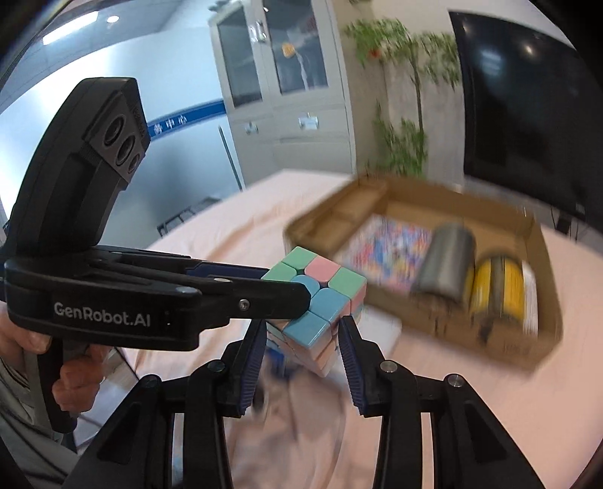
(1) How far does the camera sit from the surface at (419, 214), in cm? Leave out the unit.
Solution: 52.3
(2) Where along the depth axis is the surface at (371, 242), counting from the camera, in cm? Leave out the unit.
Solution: 40.5
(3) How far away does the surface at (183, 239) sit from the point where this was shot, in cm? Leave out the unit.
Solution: 60.7
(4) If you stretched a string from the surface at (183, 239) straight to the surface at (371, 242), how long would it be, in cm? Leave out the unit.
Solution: 50.2
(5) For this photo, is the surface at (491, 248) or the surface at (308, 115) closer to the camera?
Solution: surface at (491, 248)
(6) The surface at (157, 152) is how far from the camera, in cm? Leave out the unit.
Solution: 130.6
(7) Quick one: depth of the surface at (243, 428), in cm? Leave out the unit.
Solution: 20.8
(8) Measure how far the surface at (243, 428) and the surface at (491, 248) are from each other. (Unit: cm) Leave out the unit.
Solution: 55.3
